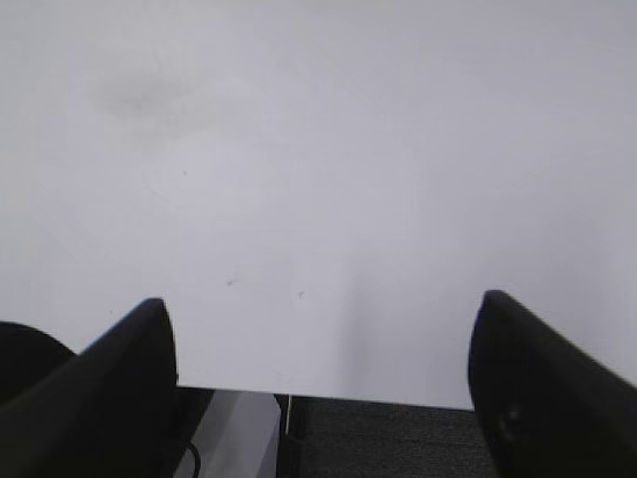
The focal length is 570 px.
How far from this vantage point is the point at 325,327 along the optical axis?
26.7 cm

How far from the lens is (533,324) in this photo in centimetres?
10.2

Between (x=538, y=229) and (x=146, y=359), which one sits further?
(x=538, y=229)

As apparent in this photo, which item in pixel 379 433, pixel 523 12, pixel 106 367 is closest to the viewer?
pixel 106 367

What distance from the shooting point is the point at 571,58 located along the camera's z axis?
0.254m

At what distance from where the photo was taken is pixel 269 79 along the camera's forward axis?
0.261m

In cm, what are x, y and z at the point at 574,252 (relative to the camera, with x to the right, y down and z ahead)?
(11.7, 0.6, 26.0)

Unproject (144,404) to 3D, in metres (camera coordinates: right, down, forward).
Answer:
(-0.031, 0.030, 0.105)

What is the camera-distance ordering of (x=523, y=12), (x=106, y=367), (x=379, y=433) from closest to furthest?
(x=106, y=367)
(x=523, y=12)
(x=379, y=433)

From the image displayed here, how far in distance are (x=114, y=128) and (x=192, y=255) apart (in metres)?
0.069

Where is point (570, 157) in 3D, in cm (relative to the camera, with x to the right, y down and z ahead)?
(11.4, -3.7, 25.7)

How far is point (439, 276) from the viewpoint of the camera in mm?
263

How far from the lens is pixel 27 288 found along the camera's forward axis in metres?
0.273

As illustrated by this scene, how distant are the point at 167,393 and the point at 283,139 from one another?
0.165 m

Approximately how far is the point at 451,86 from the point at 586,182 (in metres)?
0.075

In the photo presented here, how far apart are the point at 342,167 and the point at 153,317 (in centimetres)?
16.6

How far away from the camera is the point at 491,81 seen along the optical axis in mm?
256

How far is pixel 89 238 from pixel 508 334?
221 mm

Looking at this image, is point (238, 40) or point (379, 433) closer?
point (238, 40)

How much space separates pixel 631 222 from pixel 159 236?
21.7 centimetres

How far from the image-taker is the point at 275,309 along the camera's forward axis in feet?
0.879

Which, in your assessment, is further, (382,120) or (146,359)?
(382,120)

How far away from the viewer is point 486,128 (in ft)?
0.846
